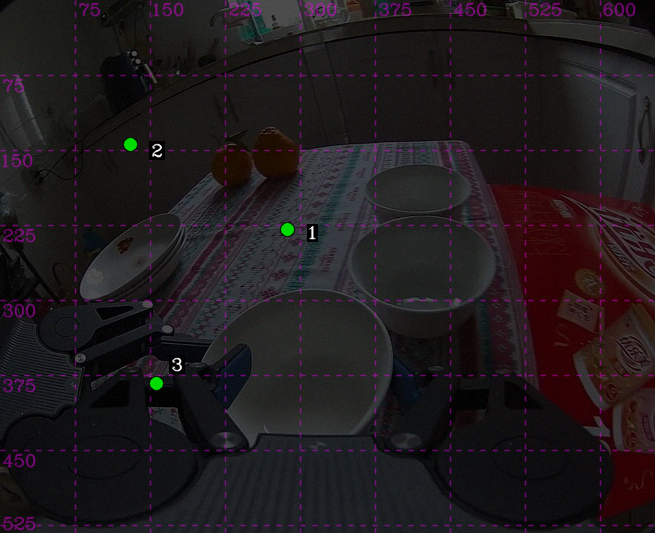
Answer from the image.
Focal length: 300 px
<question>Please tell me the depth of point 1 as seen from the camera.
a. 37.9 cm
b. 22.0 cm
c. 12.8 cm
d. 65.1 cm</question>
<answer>a</answer>
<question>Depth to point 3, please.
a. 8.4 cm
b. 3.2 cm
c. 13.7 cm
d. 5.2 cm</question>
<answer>a</answer>
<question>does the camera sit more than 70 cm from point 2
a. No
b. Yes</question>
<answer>b</answer>
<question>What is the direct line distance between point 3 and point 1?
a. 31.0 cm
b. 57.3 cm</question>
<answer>a</answer>
